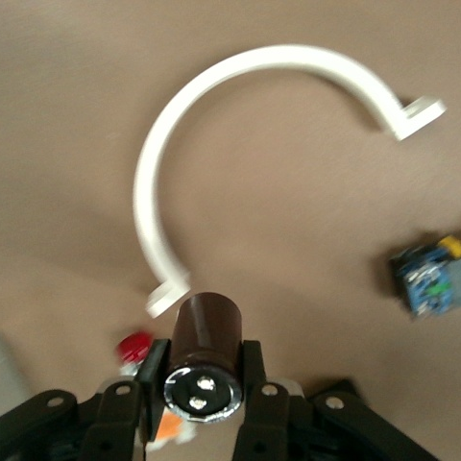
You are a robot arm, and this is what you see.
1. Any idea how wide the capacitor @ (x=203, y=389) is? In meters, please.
0.026
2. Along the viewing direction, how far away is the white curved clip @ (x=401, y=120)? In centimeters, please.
19.5
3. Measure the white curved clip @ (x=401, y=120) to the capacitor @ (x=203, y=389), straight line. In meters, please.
0.165
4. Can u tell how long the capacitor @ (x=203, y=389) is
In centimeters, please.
5.4
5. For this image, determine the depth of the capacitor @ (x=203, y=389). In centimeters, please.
13.2
